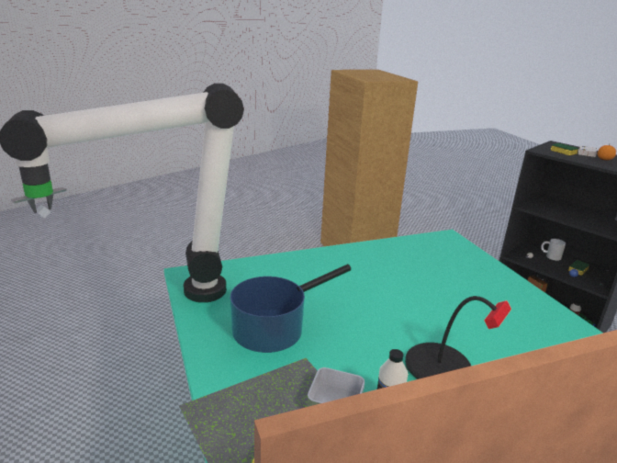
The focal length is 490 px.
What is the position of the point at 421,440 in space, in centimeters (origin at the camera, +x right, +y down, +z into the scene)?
(10.8, 20.0, 47.1)

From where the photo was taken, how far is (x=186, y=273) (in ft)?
5.340

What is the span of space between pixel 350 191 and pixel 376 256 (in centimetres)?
106.6

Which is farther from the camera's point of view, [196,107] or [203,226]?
[203,226]

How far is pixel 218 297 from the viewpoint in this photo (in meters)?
1.488

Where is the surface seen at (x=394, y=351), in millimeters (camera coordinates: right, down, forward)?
(184, 258, 1058)

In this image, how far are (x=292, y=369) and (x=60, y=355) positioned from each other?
147.9cm

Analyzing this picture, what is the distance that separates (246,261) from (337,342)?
1.707 feet

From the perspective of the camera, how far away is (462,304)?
1157mm

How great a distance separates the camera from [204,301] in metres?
1.472

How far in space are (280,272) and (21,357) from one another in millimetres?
1372

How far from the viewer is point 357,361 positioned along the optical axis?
1271 mm

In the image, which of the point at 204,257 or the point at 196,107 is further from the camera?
the point at 204,257

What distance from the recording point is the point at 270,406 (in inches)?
43.97

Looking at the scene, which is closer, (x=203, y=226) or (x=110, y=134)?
(x=110, y=134)

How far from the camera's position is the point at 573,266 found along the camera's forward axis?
2.500 metres

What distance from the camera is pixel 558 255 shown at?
2.609m
